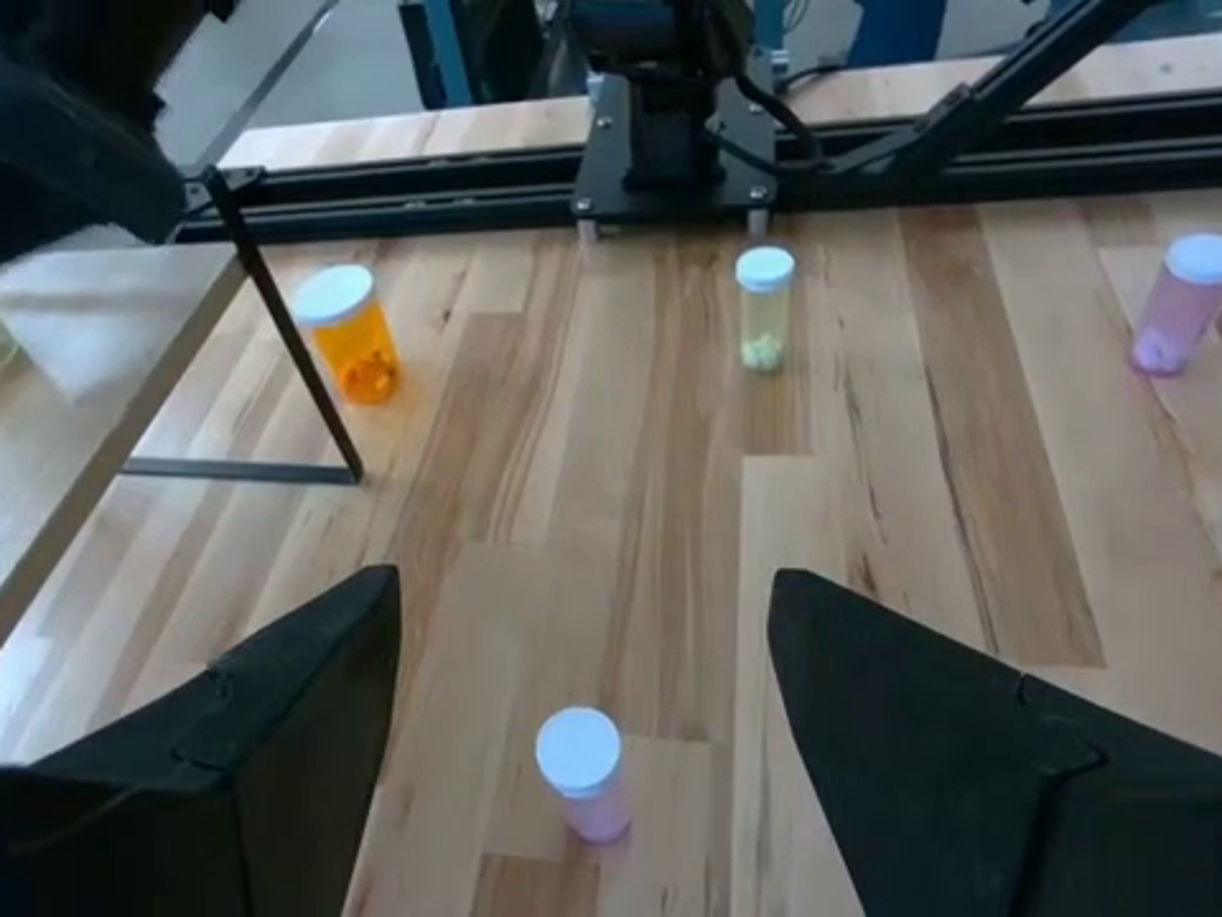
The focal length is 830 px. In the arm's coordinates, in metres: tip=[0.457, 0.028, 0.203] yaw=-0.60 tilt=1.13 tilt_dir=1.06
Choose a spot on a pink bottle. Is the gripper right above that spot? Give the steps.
Pink bottle: at (576, 762)
Where the gripper would land: below the picture
Error right in the picture ≈ -0.025 m
Error up in the picture ≈ 0.047 m
Picture right, in the arm's axes = (cos(yaw), sin(yaw)) = (cos(-0.60), sin(-0.60)) = (0.825, -0.565)
Picture up, in the arm's axes = (-sin(yaw), cos(yaw)) = (0.565, 0.825)
Move = error right · picture right + error up · picture up = -0.025 · (0.825, -0.565) + 0.047 · (0.565, 0.825) = (0.006, 0.053) m
New position = tip + move = (0.457, 0.028) + (0.006, 0.053) = (0.463, 0.081) m
Length of the move = √(0.006² + 0.053²) = 0.053 m
Lined up (within 0.02 m)? 0.053 ≥ 0.02, so no
